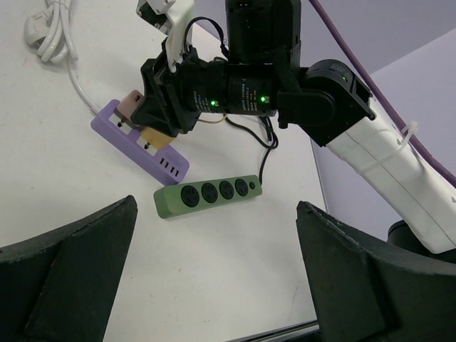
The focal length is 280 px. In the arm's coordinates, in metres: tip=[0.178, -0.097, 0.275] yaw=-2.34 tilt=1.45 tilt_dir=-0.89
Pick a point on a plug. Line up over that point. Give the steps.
Plug: pixel (37, 28)
Spot straight below the gripper: (52, 269)
Offset right in the image ≈ -0.115 m
Offset up in the image ≈ 0.284 m
Image right, in the arm's axes = (cos(yaw), sin(yaw)) = (cos(-2.34), sin(-2.34)) = (-0.696, -0.718)
Image up, in the arm's axes = (-sin(yaw), cos(yaw)) = (0.718, -0.696)
Move = offset right * image right + offset up * image up = -0.115 * (-0.696, -0.718) + 0.284 * (0.718, -0.696) = (0.284, -0.115) m
Target = tip + move = (0.178, -0.097) + (0.284, -0.115) = (0.462, -0.212) m
Length of the move = sqrt(0.284^2 + (-0.115)^2) = 0.306 m
Lined up before the move (within 0.02 m)? 0.306 >= 0.02, so no
